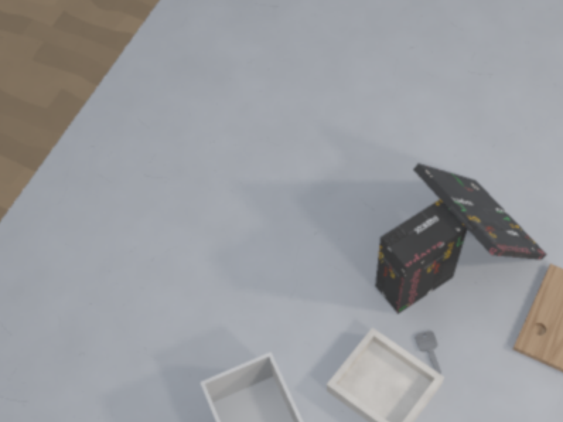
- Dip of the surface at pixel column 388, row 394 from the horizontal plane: 0°
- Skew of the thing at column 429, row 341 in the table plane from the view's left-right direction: 76°
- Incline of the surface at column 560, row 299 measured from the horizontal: 0°
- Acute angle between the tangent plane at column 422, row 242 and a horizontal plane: 0°
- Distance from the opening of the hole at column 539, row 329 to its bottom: 5 mm
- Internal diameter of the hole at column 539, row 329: 14 mm
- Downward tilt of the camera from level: 58°
